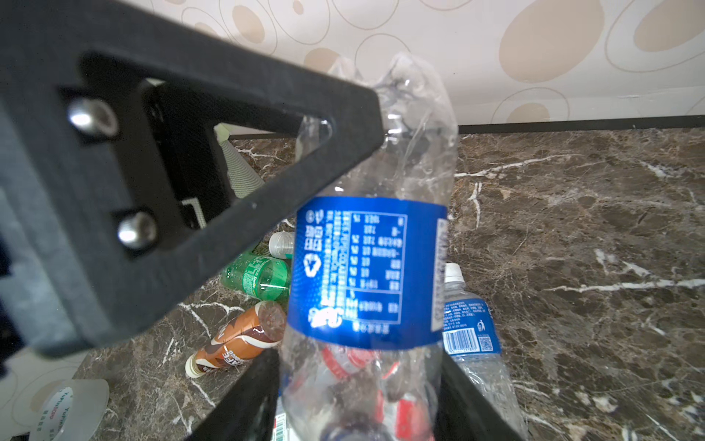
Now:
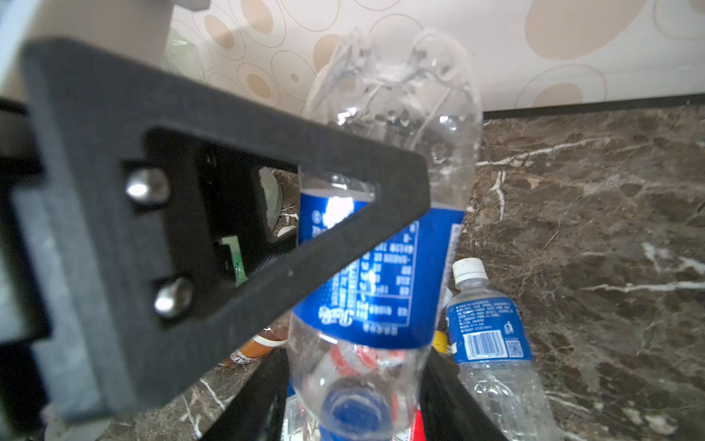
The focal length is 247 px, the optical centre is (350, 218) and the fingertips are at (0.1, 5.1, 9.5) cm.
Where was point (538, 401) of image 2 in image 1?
[505, 389]
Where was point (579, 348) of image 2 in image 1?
[541, 341]
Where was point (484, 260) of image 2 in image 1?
[461, 265]
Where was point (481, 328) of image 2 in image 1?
[458, 326]
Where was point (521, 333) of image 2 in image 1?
[492, 329]
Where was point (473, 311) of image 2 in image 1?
[451, 311]
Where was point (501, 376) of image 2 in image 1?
[474, 368]
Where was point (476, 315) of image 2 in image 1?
[453, 315]
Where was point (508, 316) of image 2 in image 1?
[481, 315]
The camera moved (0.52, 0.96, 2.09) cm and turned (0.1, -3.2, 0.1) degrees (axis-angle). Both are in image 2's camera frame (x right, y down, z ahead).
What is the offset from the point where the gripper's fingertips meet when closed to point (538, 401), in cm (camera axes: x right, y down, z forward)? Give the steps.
Match in image 1: (505, 389)
Lens distortion: small, but non-square pixels can throw off triangulation
Estimated depth ≈ 22.0 cm
Right of the camera ≈ 16.8 cm
Down from the camera ≈ 15.2 cm
From the fingertips = (right, down, depth) − fingertips = (16.8, 15.2, 22.0) − (0.1, 5.1, 9.5) = (16.7, 10.1, 12.5) cm
Between the fingers? no
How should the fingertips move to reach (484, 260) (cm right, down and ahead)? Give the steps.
Match in image 1: (461, 265)
Lens distortion: small
With the camera's turn undone = (461, 265) rotated by (-0.1, 3.2, -0.1) degrees = (478, 267)
Parallax in y = 267 − 260 = 7 px, too small to triangulate
Estimated depth ≈ 29.1 cm
Right of the camera ≈ 15.7 cm
Down from the camera ≈ 4.6 cm
From the fingertips = (right, down, depth) − fingertips = (15.7, 4.6, 29.1) − (0.1, 5.1, 9.5) = (15.6, -0.5, 19.6) cm
Between the fingers? no
